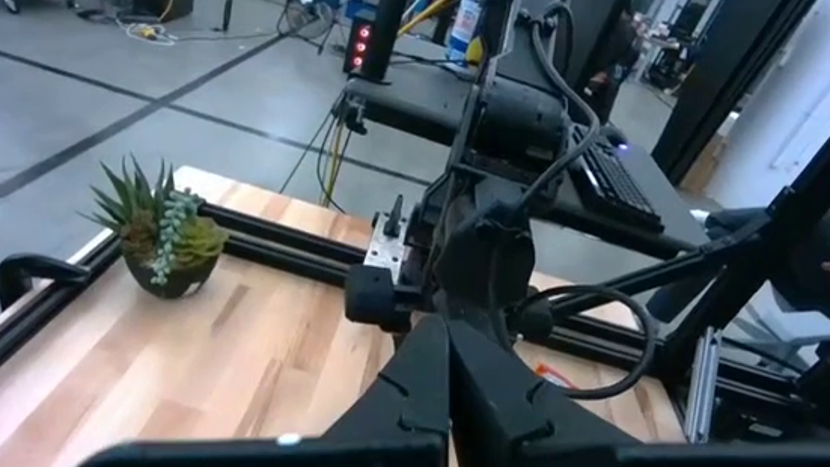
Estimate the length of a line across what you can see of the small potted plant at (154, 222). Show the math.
True span ≈ 14.6 cm
Opposite edges: (116, 174), (203, 283)
Span in the image = √((203 − 116)² + (283 − 174)²) = 139 px
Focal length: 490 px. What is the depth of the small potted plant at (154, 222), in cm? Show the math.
Distance from the camera = focal length × true span / span in the image = 490 × 14.6 / 139 = 51.5 cm
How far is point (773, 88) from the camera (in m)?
3.48
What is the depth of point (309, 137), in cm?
297.9
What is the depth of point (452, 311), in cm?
31.6
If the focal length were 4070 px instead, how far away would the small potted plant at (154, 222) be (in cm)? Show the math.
Distance from the camera = focal length × true span / span in the image = 4070 × 14.6 / 139 = 427.5 cm
